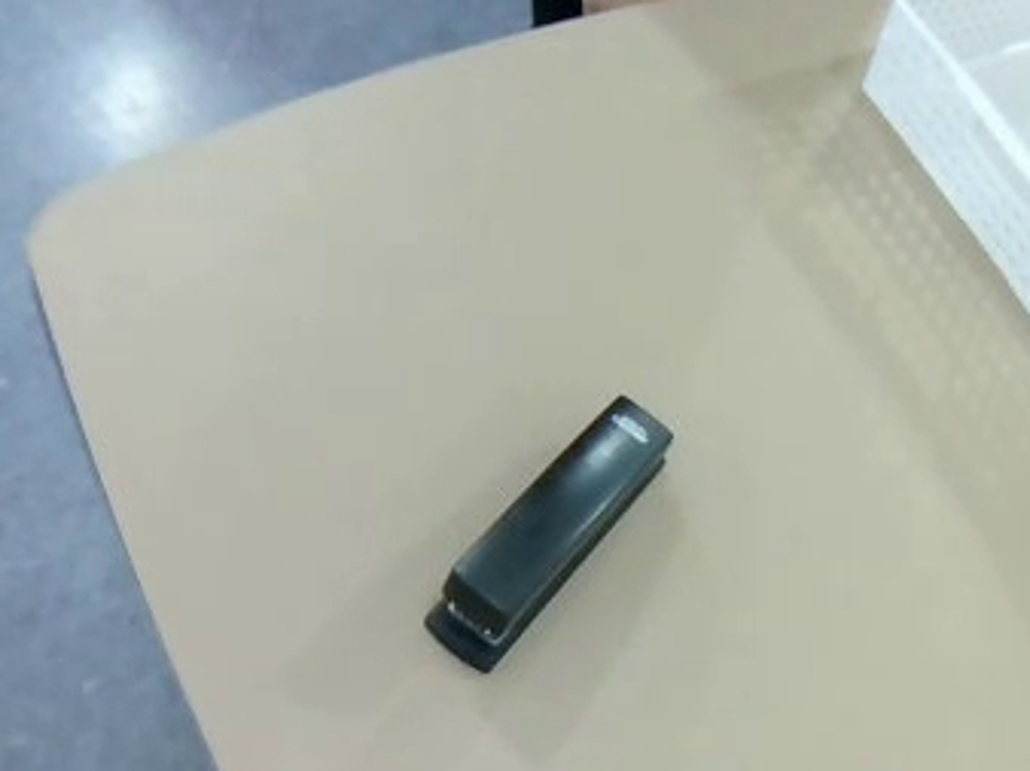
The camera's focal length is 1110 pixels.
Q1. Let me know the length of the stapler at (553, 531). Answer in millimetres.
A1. 119

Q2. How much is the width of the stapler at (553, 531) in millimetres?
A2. 35

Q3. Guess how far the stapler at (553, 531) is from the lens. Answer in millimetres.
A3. 394

